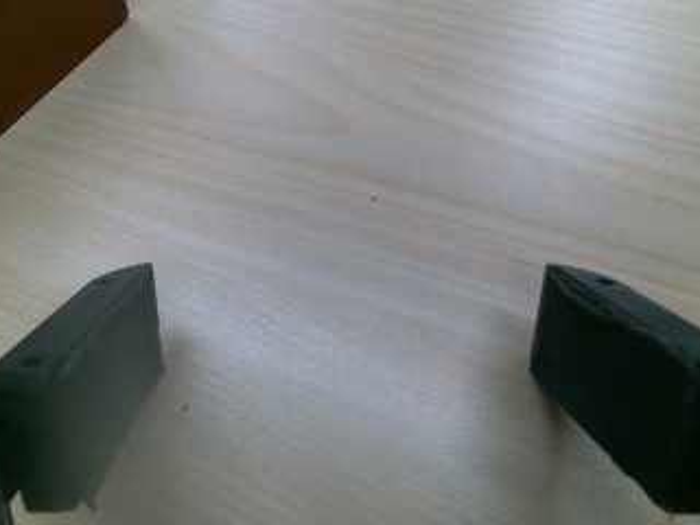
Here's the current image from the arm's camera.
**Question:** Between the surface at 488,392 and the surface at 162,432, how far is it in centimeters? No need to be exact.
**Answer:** 9 cm

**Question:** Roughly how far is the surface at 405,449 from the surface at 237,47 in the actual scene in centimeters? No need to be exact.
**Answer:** 17 cm

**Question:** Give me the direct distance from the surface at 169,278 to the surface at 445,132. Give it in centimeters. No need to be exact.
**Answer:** 11 cm

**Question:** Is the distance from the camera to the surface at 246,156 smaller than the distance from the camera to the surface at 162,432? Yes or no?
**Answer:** No

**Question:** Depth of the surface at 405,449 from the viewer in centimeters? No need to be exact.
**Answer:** 12 cm

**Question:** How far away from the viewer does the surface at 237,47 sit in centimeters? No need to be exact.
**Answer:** 20 cm

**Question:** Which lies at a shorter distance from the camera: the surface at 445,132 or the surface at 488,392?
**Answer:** The surface at 488,392

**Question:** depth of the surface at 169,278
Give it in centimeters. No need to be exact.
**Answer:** 14 cm

